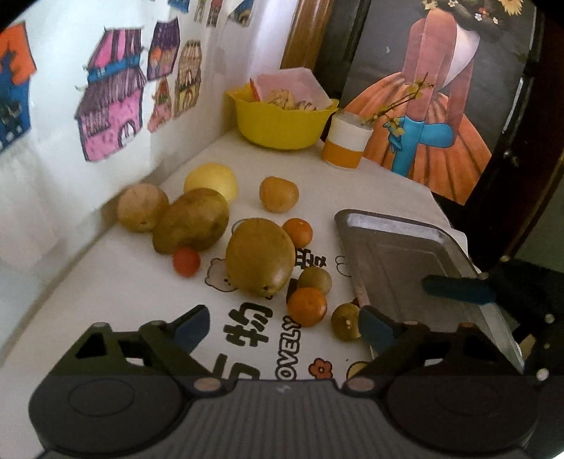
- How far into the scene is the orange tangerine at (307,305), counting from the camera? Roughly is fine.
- 19 centimeters
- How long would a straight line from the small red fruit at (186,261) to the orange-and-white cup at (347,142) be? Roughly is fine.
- 38 centimeters
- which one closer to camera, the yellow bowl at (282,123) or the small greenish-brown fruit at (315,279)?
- the small greenish-brown fruit
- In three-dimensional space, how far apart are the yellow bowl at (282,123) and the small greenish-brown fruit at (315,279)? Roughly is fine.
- 30 centimeters
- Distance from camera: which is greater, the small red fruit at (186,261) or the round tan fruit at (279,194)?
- the round tan fruit
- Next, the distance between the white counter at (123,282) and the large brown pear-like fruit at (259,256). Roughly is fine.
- 11 centimeters
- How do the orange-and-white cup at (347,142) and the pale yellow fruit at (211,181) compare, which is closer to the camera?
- the pale yellow fruit
